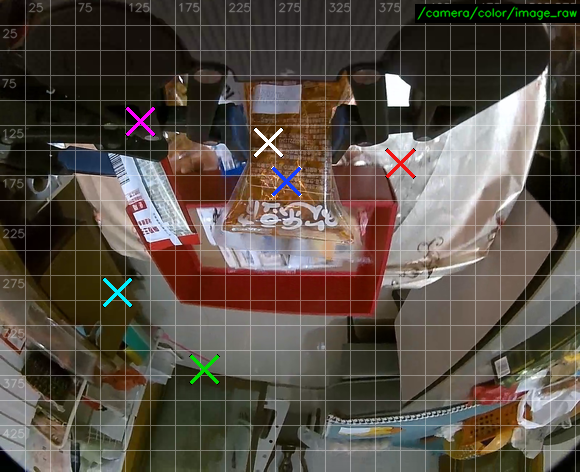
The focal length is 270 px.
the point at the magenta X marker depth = 7.7 cm
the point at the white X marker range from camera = 13.7 cm
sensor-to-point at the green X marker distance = 156.9 cm
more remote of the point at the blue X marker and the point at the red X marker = the point at the red X marker
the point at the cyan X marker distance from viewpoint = 75.4 cm
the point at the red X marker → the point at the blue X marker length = 18.2 cm
